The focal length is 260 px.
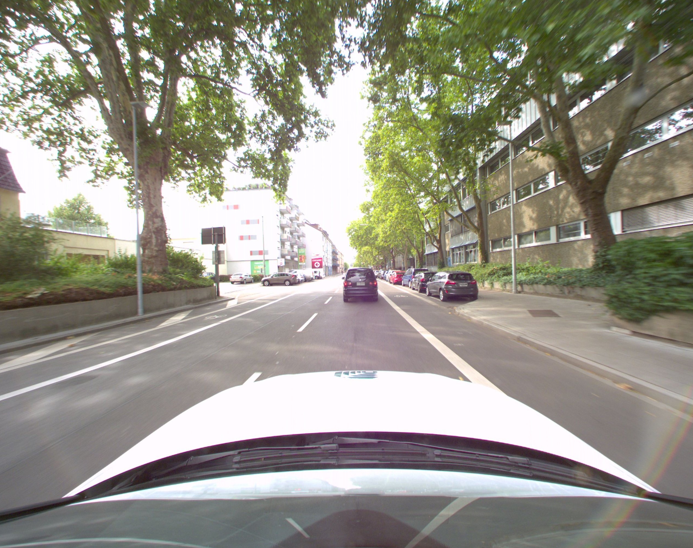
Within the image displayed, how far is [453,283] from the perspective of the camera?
40.6 ft

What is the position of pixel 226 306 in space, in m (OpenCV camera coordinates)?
(-6.34, 1.68, 14.22)

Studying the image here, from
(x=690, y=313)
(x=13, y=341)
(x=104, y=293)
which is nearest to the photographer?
(x=690, y=313)

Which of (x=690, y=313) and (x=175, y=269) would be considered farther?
(x=175, y=269)

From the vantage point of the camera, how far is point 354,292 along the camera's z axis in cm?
1240

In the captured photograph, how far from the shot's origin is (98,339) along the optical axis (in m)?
7.74

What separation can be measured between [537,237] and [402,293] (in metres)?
11.9

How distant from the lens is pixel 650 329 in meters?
4.63

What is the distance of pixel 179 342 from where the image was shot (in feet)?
21.7

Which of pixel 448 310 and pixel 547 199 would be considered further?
pixel 547 199

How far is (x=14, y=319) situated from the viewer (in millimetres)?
7259

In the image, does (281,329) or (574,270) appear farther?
(574,270)

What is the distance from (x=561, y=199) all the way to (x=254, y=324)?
20.2 meters

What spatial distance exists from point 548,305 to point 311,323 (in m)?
8.04

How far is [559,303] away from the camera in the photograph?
9.13 m

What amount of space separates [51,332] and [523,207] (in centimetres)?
2737

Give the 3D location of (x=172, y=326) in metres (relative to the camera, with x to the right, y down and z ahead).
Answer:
(-5.90, 1.74, 9.15)

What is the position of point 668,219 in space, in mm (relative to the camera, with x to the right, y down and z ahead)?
(14185, -2386, 11305)

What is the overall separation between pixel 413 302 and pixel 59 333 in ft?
41.6

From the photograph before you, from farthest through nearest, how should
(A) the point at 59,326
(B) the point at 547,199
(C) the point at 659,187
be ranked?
(B) the point at 547,199
(C) the point at 659,187
(A) the point at 59,326

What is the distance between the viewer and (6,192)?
726 inches

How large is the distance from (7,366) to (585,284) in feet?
53.0

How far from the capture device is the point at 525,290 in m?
12.8
